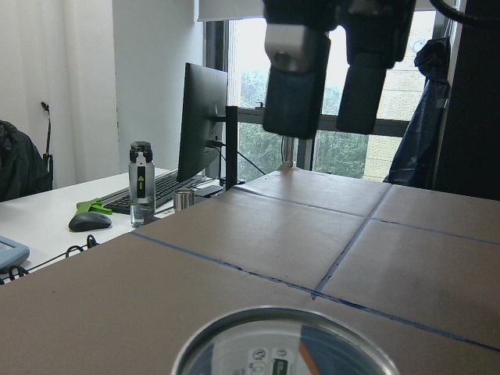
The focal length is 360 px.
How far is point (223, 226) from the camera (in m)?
0.80
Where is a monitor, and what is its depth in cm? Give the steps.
Position in the image: (205, 83)
Endpoints: (199, 171), (207, 67)
Apparent size = sqrt((207 - 199)**2 + (171 - 67)**2) = 104 px
Actual size ~ 30.9 cm
Distance from the camera = focal length * actual size / apparent size = 360 * 30.9 / 104 = 107.0 cm
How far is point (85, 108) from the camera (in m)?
2.29
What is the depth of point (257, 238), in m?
0.74
